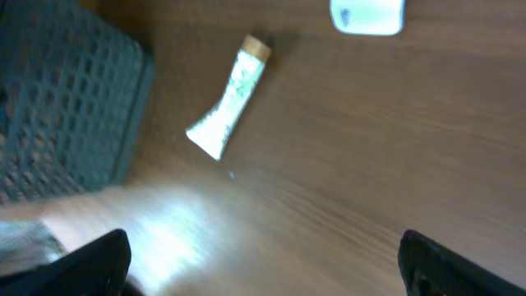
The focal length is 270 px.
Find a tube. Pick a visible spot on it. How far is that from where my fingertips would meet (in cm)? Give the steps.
Where the fingertips would meet: at (260, 245), depth ≈ 9.5 cm
Tube: at (209, 132), depth ≈ 46.2 cm
Ahead = object depth - fingertip depth = 46.2 - 9.5 = 36.7 cm
Right of the fingertips ≈ -8.9 cm
Down from the fingertips ≈ -6.0 cm
Straight-line distance = sqrt(ahead^2 + right^2 + down^2) = sqrt(36.7^2 + (-8.9)^2 + (-6.0)^2) = 38.2 cm
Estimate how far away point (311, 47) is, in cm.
41.8
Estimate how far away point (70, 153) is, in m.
0.49
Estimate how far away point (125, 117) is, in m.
0.57
